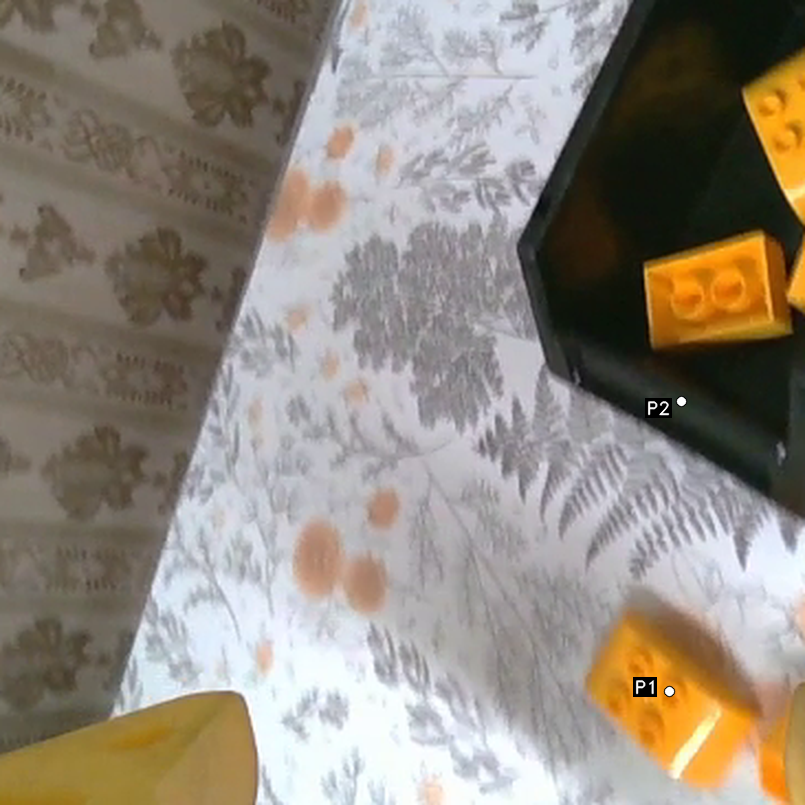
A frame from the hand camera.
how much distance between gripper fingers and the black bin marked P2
Something like 21.0 centimeters.

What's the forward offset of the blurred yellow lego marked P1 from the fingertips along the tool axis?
Roughly 15.9 centimeters ahead of the tips.

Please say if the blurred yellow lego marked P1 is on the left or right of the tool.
Hmm, right.

